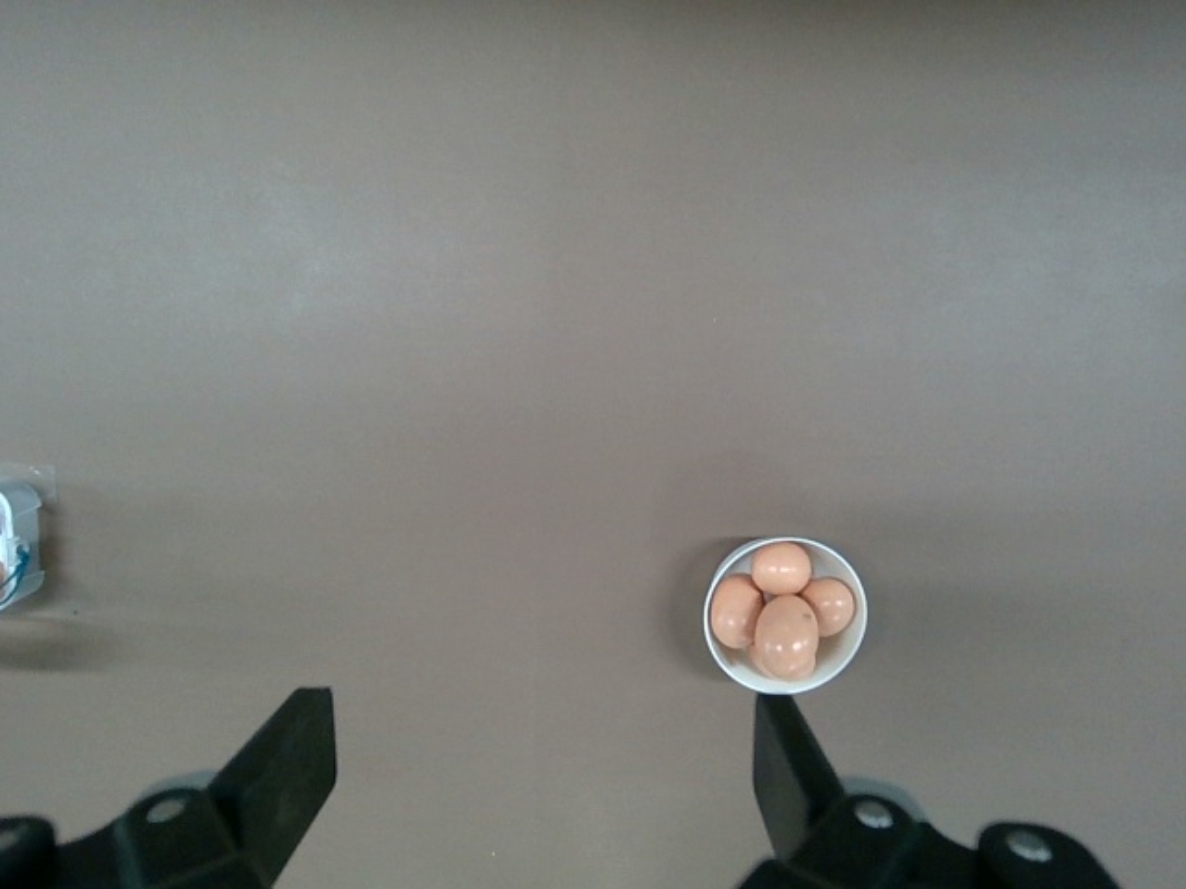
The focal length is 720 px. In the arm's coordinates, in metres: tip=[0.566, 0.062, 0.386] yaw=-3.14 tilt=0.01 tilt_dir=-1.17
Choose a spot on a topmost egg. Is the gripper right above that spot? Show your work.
Topmost egg: at (781, 569)
Going straight down, the gripper lands at: (581, 472)
Error right in the picture ≈ 0.142 m
Error up in the picture ≈ -0.064 m
Picture right, in the arm's axes = (cos(yaw), sin(yaw)) = (cos(-3.14), sin(-3.14)) = (-1.000, -0.002)
Picture up, in the arm's axes = (-sin(yaw), cos(yaw)) = (0.002, -1.000)
Move = error right × picture right + error up × picture up = 0.142 × (-1.000, -0.002) + (-0.064) × (0.002, -1.000) = (-0.142, 0.064) m
Goal = tip + move = (0.566, 0.062) + (-0.142, 0.064) = (0.424, 0.126) m
Length of the move = √((-0.142)² + 0.064²) = 0.156 m
Lined up (within 0.02 m)? 0.156 ≥ 0.02, so no
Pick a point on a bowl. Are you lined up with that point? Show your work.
Bowl: at (838, 649)
Going straight down, the gripper lands at: (581, 472)
Error right in the picture ≈ 0.189 m
Error up in the picture ≈ -0.128 m
Picture right, in the arm's axes = (cos(yaw), sin(yaw)) = (cos(-3.14), sin(-3.14)) = (-1.000, -0.002)
Picture up, in the arm's axes = (-sin(yaw), cos(yaw)) = (0.002, -1.000)
Move = error right × picture right + error up × picture up = 0.189 × (-1.000, -0.002) + (-0.128) × (0.002, -1.000) = (-0.189, 0.128) m
Goal = tip + move = (0.566, 0.062) + (-0.189, 0.128) = (0.377, 0.190) m
Length of the move = √((-0.189)² + 0.128²) = 0.228 m
Lined up (within 0.02 m)? 0.228 ≥ 0.02, so no
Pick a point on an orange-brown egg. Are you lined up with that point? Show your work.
Orange-brown egg: at (734, 606)
Going straight down, the gripper lands at: (581, 472)
Error right in the picture ≈ 0.110 m
Error up in the picture ≈ -0.092 m
Picture right, in the arm's axes = (cos(yaw), sin(yaw)) = (cos(-3.14), sin(-3.14)) = (-1.000, -0.002)
Picture up, in the arm's axes = (-sin(yaw), cos(yaw)) = (0.002, -1.000)
Move = error right × picture right + error up × picture up = 0.110 × (-1.000, -0.002) + (-0.092) × (0.002, -1.000) = (-0.110, 0.092) m
Goal = tip + move = (0.566, 0.062) + (-0.110, 0.092) = (0.456, 0.154) m
Length of the move = √((-0.110)² + 0.092²) = 0.143 m
Lined up (within 0.02 m)? 0.143 ≥ 0.02, so no
